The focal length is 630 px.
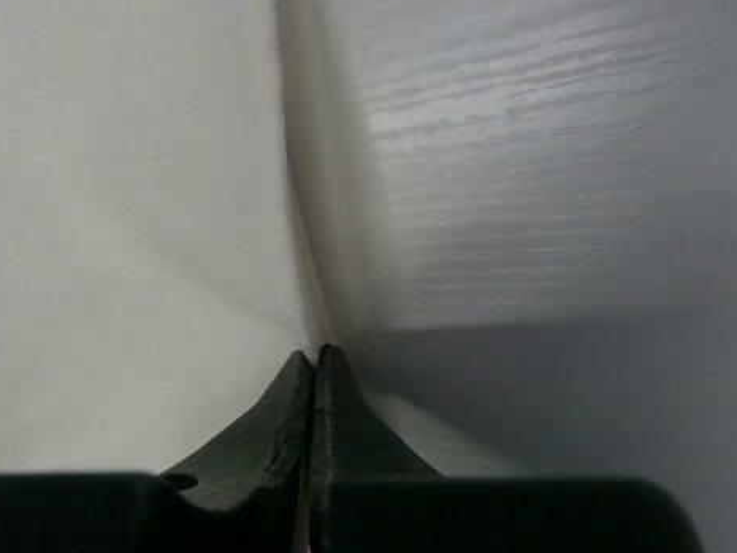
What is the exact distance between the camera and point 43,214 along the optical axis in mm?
205

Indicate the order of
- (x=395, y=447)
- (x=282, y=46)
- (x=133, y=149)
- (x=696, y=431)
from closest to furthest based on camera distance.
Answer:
1. (x=395, y=447)
2. (x=696, y=431)
3. (x=282, y=46)
4. (x=133, y=149)

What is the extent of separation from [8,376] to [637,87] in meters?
0.256

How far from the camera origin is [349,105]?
0.129 m

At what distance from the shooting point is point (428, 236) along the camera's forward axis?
0.128m

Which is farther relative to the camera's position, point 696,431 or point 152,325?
point 152,325

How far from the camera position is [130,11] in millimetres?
155

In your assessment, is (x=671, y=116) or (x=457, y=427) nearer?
(x=671, y=116)

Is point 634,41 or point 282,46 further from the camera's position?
point 282,46

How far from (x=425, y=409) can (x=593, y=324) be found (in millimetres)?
44

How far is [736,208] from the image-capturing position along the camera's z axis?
99 mm

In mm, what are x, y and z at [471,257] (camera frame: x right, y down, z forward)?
(20, -4, 125)

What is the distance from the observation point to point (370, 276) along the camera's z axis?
0.139 m

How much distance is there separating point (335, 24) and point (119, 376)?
13.9 cm

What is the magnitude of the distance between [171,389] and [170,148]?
0.075m

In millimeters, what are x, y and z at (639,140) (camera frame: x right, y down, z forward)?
(44, -22, 103)

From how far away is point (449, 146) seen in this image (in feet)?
0.395

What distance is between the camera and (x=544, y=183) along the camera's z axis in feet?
0.371

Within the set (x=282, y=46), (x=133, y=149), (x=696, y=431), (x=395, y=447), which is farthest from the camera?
(x=133, y=149)

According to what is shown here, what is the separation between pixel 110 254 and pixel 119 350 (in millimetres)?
33

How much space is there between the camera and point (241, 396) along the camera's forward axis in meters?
0.174

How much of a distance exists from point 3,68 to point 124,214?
2.61 inches

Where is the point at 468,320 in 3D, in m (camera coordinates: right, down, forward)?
(0.020, 0.009, 0.129)
